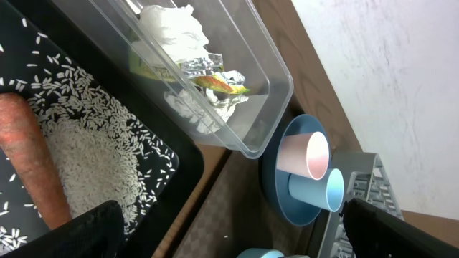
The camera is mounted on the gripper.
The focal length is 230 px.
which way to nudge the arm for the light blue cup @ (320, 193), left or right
right

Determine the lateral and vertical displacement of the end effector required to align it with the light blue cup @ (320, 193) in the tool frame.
right 15.3 centimeters, down 20.0 centimeters

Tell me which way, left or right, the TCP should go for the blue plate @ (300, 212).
right

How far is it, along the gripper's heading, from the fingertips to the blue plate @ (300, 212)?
approx. 25.9 centimeters

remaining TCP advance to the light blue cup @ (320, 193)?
approx. 23.9 centimeters

